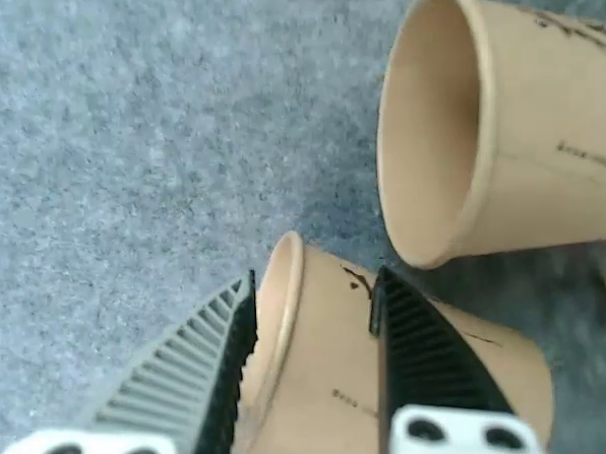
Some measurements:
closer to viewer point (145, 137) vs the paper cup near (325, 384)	the paper cup near (325, 384)
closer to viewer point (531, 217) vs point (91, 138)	point (531, 217)
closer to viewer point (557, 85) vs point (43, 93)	point (557, 85)
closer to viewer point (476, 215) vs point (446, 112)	point (476, 215)
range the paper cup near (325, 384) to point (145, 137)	10.7 centimetres
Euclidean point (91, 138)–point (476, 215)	13.6 centimetres
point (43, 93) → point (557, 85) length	16.1 centimetres
